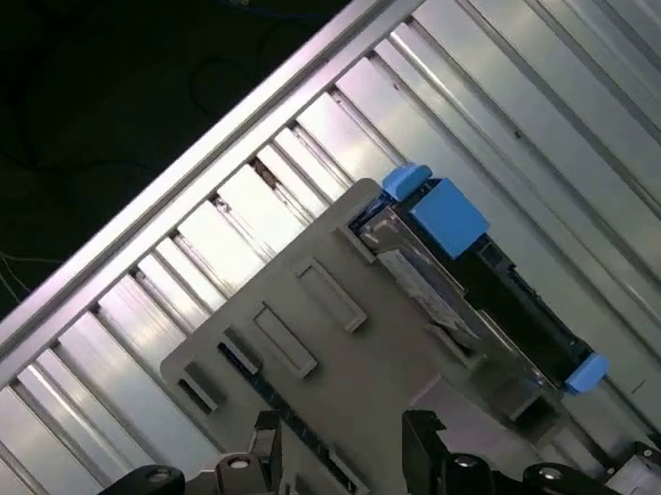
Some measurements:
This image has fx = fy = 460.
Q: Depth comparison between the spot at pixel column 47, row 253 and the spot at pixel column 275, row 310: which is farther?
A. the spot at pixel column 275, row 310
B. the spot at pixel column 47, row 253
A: B
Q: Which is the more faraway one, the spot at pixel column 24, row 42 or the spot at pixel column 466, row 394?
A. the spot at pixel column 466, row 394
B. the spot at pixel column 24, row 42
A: B
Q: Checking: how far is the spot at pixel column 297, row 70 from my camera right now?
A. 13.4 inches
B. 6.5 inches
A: A
